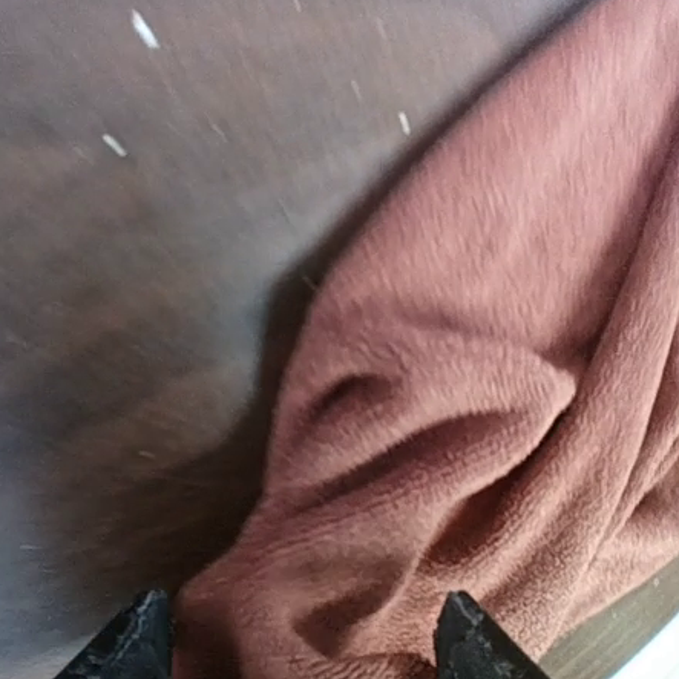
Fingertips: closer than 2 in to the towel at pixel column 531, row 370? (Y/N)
N.
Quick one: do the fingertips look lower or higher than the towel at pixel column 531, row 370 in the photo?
Lower.
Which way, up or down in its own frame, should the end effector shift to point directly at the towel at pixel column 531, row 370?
Up.
